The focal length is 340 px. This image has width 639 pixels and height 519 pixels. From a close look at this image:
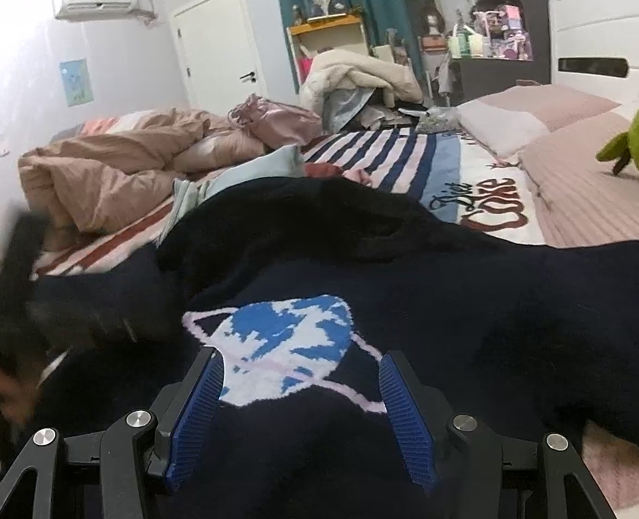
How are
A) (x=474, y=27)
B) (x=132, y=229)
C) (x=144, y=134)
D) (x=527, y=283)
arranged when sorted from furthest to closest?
1. (x=474, y=27)
2. (x=144, y=134)
3. (x=132, y=229)
4. (x=527, y=283)

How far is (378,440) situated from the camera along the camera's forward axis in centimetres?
18.9

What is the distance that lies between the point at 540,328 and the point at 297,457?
7.00 inches

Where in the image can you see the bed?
(633, 204)

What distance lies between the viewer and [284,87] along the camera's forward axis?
2946 mm

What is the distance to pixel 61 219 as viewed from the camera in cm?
63.0

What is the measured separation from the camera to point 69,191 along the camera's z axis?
60.0 cm

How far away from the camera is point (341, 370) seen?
0.231 meters

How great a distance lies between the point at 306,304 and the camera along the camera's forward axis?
0.321 metres

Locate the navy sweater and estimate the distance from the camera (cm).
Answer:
(414, 281), 30.5 cm

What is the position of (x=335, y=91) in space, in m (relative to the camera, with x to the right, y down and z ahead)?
(0.097, -0.930, 1.698)

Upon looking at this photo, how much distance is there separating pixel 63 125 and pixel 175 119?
5.563ft

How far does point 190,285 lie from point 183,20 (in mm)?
3818

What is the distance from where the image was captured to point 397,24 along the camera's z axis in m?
2.261

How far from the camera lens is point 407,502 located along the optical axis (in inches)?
5.89

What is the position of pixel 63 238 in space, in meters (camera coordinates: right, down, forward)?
(-0.637, -0.060, 0.661)

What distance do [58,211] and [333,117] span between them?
151.0 centimetres

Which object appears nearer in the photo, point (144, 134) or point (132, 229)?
point (132, 229)

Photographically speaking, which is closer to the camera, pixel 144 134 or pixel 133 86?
pixel 144 134
